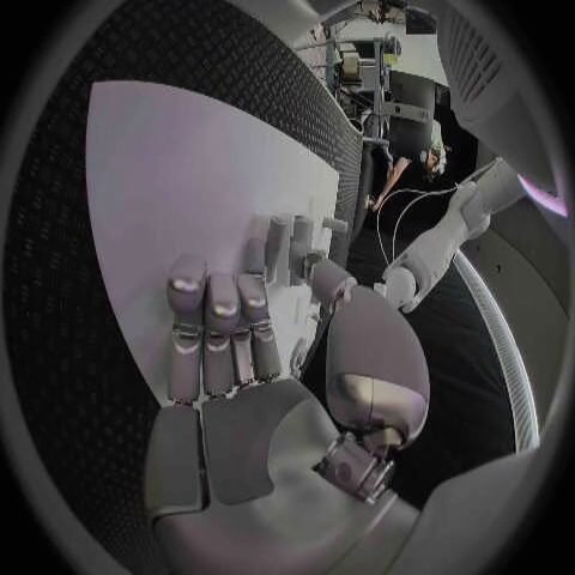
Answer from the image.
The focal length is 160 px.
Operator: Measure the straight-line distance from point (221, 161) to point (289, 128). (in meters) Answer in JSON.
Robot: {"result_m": 0.095}
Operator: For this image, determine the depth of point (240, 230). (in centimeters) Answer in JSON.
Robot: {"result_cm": 12.3}
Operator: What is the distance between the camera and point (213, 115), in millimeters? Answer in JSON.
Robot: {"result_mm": 74}
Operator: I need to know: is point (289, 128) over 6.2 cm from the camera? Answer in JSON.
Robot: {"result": true}
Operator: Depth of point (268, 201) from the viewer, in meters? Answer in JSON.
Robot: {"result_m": 0.143}
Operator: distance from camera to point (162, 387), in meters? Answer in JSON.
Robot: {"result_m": 0.088}
